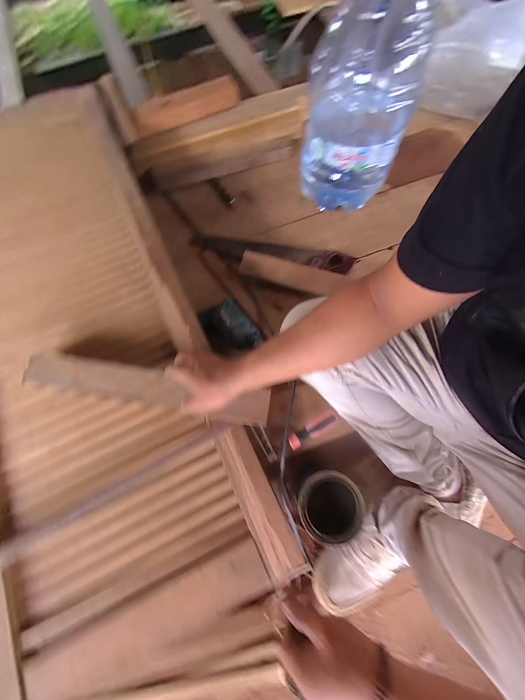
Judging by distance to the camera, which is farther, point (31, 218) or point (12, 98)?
point (12, 98)

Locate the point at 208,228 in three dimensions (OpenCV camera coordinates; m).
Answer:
(-0.171, -0.383, 0.750)

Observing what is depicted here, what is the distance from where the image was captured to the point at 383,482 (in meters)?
0.505

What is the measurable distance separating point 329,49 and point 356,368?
0.620m

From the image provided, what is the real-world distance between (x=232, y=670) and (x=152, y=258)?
0.794 meters

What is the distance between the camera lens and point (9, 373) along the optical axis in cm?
47.9

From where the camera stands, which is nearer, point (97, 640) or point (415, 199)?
point (97, 640)

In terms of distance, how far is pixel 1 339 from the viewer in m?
0.499

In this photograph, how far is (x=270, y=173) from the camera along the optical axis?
79.2 centimetres

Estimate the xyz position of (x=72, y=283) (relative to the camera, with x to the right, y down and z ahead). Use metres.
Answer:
(-0.438, -0.154, 0.547)

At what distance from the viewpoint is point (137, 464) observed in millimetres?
429

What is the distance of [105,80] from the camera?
0.705 m

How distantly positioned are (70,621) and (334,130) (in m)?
1.136

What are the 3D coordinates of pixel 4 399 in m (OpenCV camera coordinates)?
(-0.504, 0.097, 0.463)

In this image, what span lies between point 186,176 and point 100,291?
0.530 meters

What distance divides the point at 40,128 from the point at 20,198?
236mm

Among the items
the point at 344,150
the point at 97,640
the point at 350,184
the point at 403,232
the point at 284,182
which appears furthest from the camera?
the point at 284,182

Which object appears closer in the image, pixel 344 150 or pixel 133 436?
pixel 133 436

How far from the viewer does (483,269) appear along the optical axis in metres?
0.191

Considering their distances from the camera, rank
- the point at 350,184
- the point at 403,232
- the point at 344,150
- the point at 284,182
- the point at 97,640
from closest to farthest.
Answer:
1. the point at 97,640
2. the point at 344,150
3. the point at 350,184
4. the point at 403,232
5. the point at 284,182

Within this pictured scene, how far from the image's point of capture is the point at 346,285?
60.7 cm

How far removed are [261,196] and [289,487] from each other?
841 millimetres

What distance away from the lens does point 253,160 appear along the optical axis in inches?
30.98
